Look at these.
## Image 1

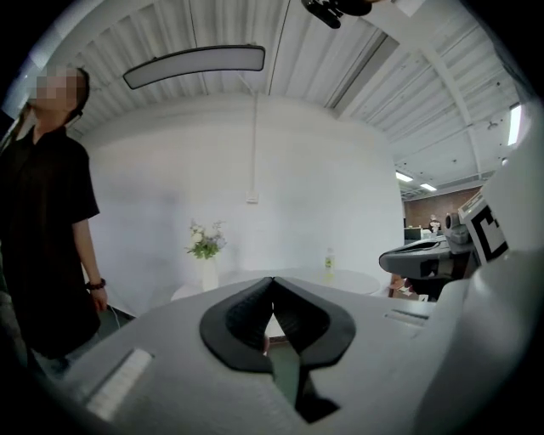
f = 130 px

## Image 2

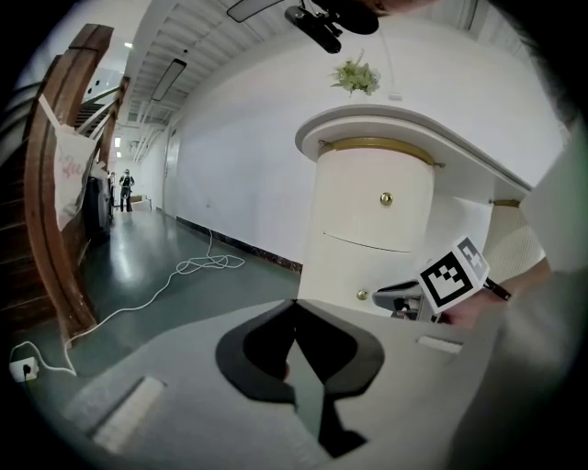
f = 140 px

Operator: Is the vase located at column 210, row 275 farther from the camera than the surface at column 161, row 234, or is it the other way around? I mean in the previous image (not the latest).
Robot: The surface at column 161, row 234
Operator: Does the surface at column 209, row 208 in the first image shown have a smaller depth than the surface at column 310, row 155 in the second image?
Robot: Nope
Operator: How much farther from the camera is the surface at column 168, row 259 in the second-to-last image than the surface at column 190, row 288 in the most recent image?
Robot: 0.186 m
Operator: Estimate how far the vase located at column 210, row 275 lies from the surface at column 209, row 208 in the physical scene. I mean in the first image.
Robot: 0.607 m
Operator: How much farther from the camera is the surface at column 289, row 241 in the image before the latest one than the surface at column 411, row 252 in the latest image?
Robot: 0.749 m
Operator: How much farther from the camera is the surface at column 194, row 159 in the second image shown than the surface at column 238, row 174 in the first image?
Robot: 0.542 m
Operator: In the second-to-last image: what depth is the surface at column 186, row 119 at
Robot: 0.997 m
